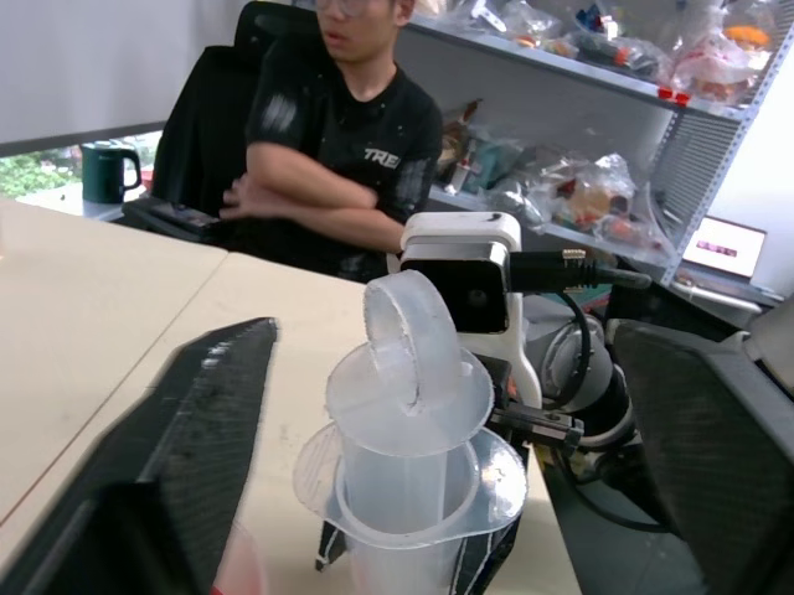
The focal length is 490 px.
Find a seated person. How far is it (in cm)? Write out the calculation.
Position in the image: (335, 150)
Opposite edges: (252, 105), (439, 157)
Size in pixels = sqrt((439 - 252)^2 + (157 - 105)^2) = 194 px
Physical size ≈ 37.6 cm
Distance from the camera = focal length * physical size / size in pixels = 490 * 37.6 / 194 = 95.0 cm
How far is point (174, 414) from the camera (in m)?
0.063
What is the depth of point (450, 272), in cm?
19.5
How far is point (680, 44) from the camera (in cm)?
137.3
